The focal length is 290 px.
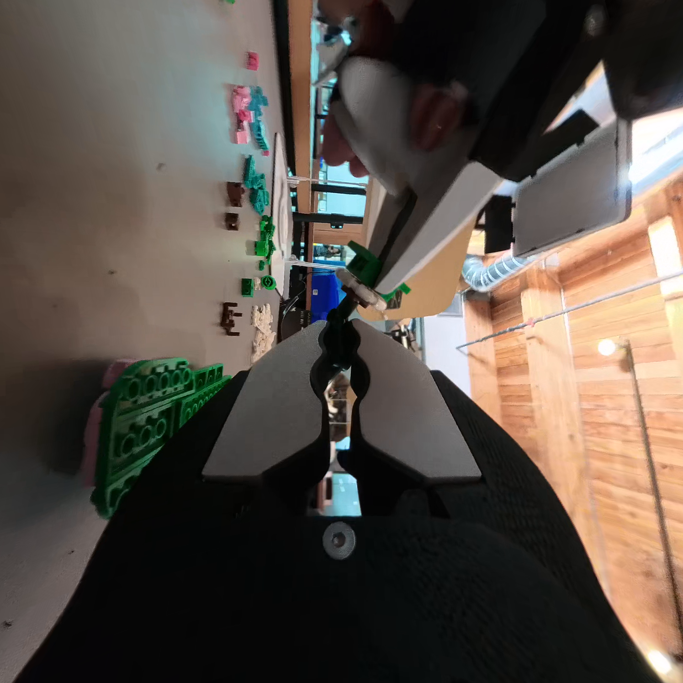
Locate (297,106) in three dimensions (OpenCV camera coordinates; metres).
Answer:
(-0.074, -0.395, 0.481)

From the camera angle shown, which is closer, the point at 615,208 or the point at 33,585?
the point at 33,585

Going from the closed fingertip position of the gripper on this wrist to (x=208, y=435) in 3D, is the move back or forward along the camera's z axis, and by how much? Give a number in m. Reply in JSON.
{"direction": "back", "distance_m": 0.071}

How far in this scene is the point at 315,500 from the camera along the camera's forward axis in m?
1.726

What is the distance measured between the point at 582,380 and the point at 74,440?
3.714 m

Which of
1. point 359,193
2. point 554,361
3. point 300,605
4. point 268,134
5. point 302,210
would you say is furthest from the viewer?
point 554,361

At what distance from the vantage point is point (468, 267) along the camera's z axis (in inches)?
135.31

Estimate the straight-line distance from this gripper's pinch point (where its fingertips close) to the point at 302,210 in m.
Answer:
0.705

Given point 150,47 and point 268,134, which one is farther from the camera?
point 268,134

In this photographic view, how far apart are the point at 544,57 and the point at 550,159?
83.7 centimetres

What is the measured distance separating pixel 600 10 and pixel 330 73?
0.457 metres

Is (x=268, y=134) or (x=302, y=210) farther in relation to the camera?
(x=302, y=210)

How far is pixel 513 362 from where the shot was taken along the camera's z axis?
3826 millimetres

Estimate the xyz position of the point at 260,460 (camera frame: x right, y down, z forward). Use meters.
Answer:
(-0.019, 0.028, 0.067)

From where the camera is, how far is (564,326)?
3001 mm

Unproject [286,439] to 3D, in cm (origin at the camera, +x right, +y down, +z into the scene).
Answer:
(-1.4, 2.5, 7.2)

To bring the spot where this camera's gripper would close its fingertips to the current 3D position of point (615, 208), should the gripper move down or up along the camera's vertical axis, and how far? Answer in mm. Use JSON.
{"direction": "up", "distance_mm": 248}

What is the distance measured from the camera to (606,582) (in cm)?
256.4

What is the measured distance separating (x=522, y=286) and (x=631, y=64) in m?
3.637

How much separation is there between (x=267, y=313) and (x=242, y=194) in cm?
19.2

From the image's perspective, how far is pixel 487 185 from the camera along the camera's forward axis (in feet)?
0.303

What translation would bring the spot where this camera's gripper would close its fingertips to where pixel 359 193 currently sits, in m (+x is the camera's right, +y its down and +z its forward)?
(0.112, -0.910, 1.635)

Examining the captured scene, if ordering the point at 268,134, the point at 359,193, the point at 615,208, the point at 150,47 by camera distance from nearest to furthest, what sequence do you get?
the point at 150,47
the point at 268,134
the point at 615,208
the point at 359,193

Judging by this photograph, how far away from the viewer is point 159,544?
5.3 centimetres

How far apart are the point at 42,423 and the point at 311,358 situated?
7.2cm

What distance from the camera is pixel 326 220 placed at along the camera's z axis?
0.800m

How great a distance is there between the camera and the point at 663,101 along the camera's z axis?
0.126 m
